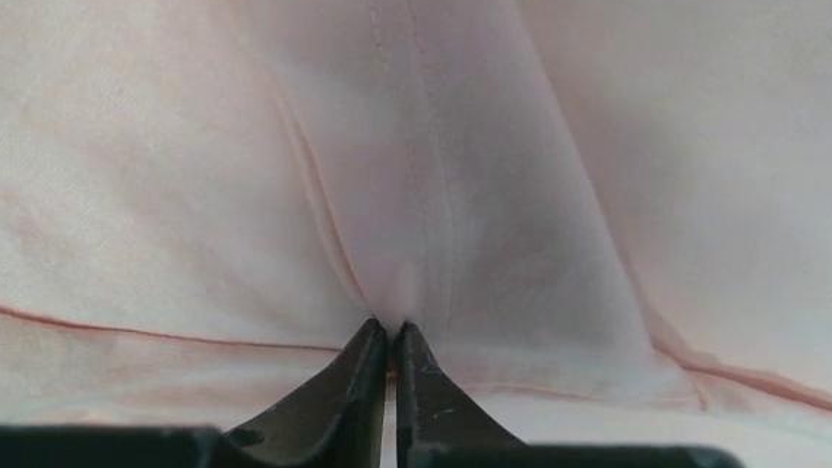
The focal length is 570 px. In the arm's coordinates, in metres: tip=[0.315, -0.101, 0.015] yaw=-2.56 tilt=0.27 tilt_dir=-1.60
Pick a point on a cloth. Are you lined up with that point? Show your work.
Cloth: pixel (573, 144)
Spot straight below the gripper: (391, 328)
Error right in the image ~ 0.040 m
Error up in the image ~ 0.050 m
Image right, in the arm's axes = (cos(yaw), sin(yaw)) = (cos(-2.56), sin(-2.56)) = (-0.836, -0.549)
Image up, in the arm's axes = (-sin(yaw), cos(yaw)) = (0.549, -0.836)
Move = error right * image right + error up * image up = 0.040 * (-0.836, -0.549) + 0.050 * (0.549, -0.836) = (-0.006, -0.064) m
Target = tip + move = (0.315, -0.101) + (-0.006, -0.064) = (0.309, -0.165) m
Distance to move = sqrt((-0.006)**2 + (-0.064)**2) = 0.064 m
Lined up (within 0.02 m)? 0.064 >= 0.02, so no
